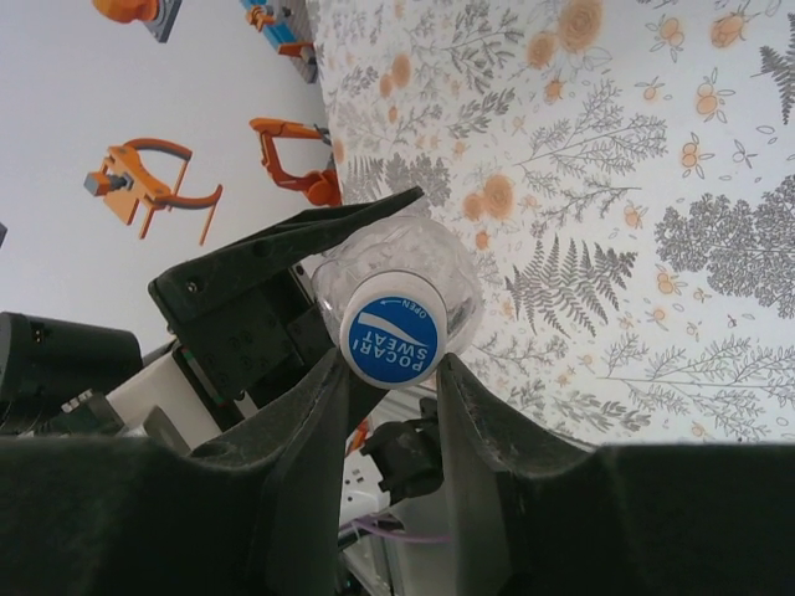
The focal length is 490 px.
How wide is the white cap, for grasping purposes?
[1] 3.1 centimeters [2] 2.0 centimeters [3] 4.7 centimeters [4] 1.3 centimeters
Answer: [1] 3.1 centimeters
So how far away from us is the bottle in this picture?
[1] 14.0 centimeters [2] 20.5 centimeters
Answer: [1] 14.0 centimeters
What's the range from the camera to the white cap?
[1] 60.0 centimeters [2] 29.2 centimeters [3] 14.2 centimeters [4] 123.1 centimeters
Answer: [3] 14.2 centimeters
